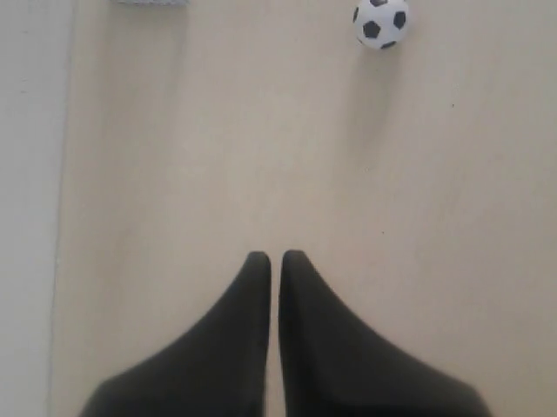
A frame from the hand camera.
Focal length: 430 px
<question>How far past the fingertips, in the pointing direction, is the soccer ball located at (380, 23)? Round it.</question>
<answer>18 cm.</answer>
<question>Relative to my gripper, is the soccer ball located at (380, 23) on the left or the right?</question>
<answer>Right.</answer>
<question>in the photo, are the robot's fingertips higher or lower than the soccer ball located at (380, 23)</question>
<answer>Lower.</answer>
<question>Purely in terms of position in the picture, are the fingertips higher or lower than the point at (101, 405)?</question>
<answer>Higher.</answer>
